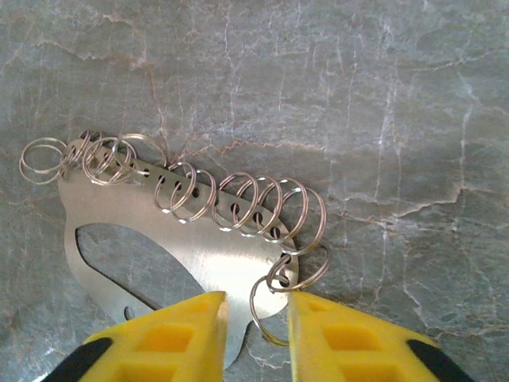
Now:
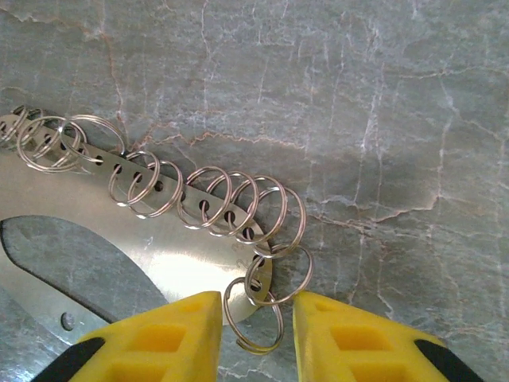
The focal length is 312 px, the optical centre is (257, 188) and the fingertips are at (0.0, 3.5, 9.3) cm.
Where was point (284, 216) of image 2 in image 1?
[306, 215]
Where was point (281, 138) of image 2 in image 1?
[302, 141]
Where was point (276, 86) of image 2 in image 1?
[294, 92]
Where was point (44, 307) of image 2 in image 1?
[111, 301]
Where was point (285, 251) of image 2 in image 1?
[309, 248]
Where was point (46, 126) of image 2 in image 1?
[105, 147]
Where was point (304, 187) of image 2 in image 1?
[325, 186]
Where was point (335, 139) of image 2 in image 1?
[352, 138]
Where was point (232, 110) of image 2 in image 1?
[256, 118]
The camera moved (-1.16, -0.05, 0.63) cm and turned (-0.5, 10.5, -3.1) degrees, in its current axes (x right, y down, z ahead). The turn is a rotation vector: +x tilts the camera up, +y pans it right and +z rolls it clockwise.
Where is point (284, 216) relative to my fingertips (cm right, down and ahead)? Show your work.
Same point in image 1: (306, 215)
Lens distortion: small
With the camera's turn undone = (306, 215) rotated by (0.5, -10.5, 3.1) degrees = (247, 213)
Shift in x = 247 - 284 = -37 px
Pixels from centre = 247 - 257 = -10 px
Depth = (focal length · move right - pixels from centre · move ahead) / shift = (312 · (-1.16) - (-10) · 0.63) / (-37) = (-361.92 - (-6.3)) / (-37) = -355.62 / (-37) = 9.6 cm
Right of the camera = (x - centre x) · depth / focal length = (284 - 257) · 9.6 / 312 = 0.8 cm
Down from the camera = (y - centre y) · depth / focal length = (216 - 188) · 9.6 / 312 = 0.9 cm
Offset = (right, down, depth) - fingertips = (0.8, 0.9, 9.6) - (0.0, 3.5, 9.3) = (0.8, -2.6, 0.3) cm
Between the fingers? no
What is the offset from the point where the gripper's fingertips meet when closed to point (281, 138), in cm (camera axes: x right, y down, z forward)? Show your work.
Same point in image 1: (302, 141)
Lens distortion: small
With the camera's turn undone = (302, 141) rotated by (0.5, -10.5, 3.1) degrees = (247, 140)
Shift in x = 247 - 281 = -34 px
Pixels from centre = 247 - 257 = -10 px
Depth = (focal length · move right - pixels from centre · move ahead) / shift = (312 · (-1.16) - (-10) · 0.63) / (-34) = (-361.92 - (-6.3)) / (-34) = -355.62 / (-34) = 10.5 cm
Right of the camera = (x - centre x) · depth / focal length = (281 - 257) · 10.5 / 312 = 0.8 cm
Down from the camera = (y - centre y) · depth / focal length = (138 - 188) · 10.5 / 312 = -1.7 cm
Offset = (right, down, depth) - fingertips = (0.8, -1.7, 10.5) - (0.0, 3.5, 9.3) = (0.8, -5.2, 1.2) cm
Between the fingers? no
